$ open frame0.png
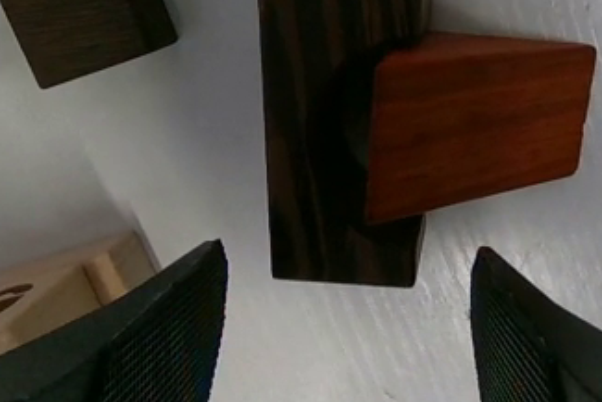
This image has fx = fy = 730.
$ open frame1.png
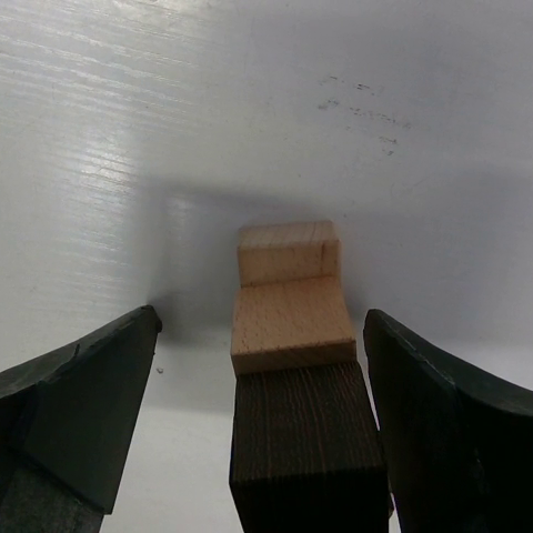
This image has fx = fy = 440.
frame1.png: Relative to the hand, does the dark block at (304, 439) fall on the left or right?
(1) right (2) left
(1)
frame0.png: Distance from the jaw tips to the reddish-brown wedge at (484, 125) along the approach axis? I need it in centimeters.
1.5 centimeters
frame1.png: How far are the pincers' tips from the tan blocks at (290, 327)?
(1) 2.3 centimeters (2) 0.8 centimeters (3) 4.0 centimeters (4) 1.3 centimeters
(3)
